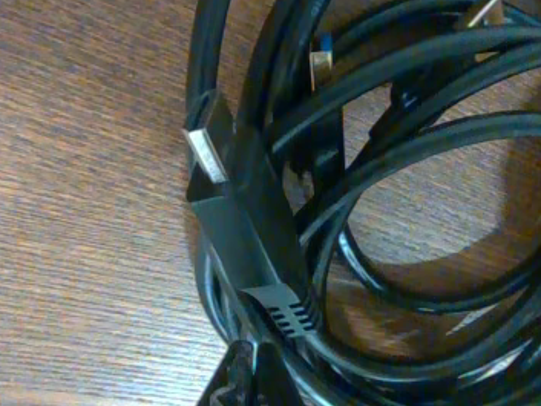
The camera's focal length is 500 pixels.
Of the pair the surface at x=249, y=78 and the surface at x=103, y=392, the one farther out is the surface at x=103, y=392.
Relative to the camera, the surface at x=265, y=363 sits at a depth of 3.3 in.
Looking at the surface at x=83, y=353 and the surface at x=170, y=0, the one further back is the surface at x=83, y=353.
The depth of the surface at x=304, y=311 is 4.2 in.
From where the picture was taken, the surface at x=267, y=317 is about 4.3 in away.
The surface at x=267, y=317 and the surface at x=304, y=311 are 0.4 in apart.
